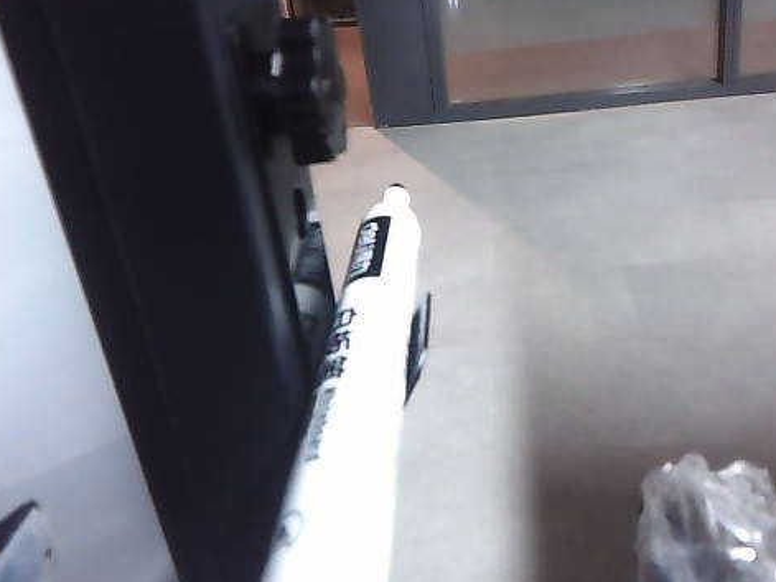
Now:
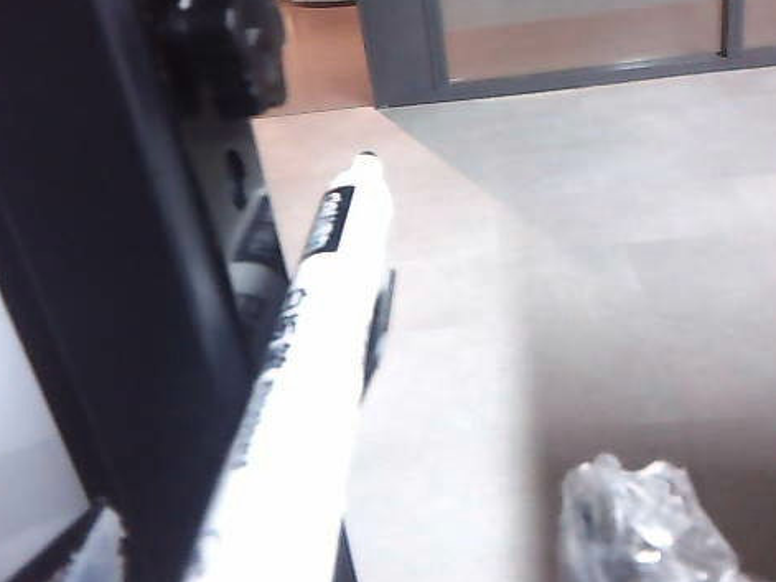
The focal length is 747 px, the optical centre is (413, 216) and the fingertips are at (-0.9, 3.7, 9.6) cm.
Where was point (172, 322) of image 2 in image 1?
[252, 337]
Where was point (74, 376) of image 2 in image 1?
[165, 381]
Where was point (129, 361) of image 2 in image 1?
[213, 370]
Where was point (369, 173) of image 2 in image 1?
[401, 204]
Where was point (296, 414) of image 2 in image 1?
[354, 418]
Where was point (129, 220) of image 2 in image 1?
[222, 249]
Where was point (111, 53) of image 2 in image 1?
[222, 113]
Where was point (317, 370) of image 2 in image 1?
[368, 380]
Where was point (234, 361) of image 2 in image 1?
[298, 372]
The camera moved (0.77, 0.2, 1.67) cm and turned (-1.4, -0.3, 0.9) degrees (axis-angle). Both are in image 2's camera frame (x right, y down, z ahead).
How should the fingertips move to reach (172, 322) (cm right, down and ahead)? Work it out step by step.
Same point in image 1: (252, 337)
Lens distortion: small
With the camera's turn undone = (252, 337) rotated by (1.4, 0.3, -0.9) degrees = (258, 321)
Shift in x = 258 − 172 = 86 px
Pixels from centre = 258 − 413 = -155 px
Depth = (focal length × move right − pixels from centre × move ahead) / shift = (747 × 0.77 − (-155) × 1.67) / 86 = (575.19 − (-258.85)) / 86 = 834.04 / 86 = 9.7 cm
Right of the camera = (x − centre x) × depth / focal length = (172 − 413) × 9.7 / 747 = -3.1 cm
Down from the camera = (y − centre y) × depth / focal length = (322 − 216) × 9.7 / 747 = 1.4 cm
Offset = (right, down, depth) − fingertips = (-3.1, 1.4, 9.7) − (-0.9, 3.7, 9.6) = (-2.2, -2.3, 0.1) cm
Would the fingertips close on that exact spot? no
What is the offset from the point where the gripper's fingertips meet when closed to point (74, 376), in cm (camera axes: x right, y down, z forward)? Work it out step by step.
Same point in image 1: (165, 381)
Lens distortion: small
With the camera's turn undone = (165, 381) rotated by (1.4, 0.3, -0.9) degrees = (173, 366)
Shift in x = 173 − 74 = 99 px
Pixels from centre = 173 − 413 = -240 px
Depth = (focal length × move right − pixels from centre × move ahead) / shift = (747 × 0.77 − (-240) × 1.67) / 99 = (575.19 − (-400.8)) / 99 = 975.99 / 99 = 9.9 cm
Right of the camera = (x − centre x) × depth / focal length = (74 − 413) × 9.9 / 747 = -4.5 cm
Down from the camera = (y − centre y) × depth / focal length = (376 − 216) × 9.9 / 747 = 2.1 cm
Offset = (right, down, depth) − fingertips = (-4.5, 2.1, 9.9) − (-0.9, 3.7, 9.6) = (-3.6, -1.6, 0.3) cm
Would the fingertips close on that exact spot? maybe
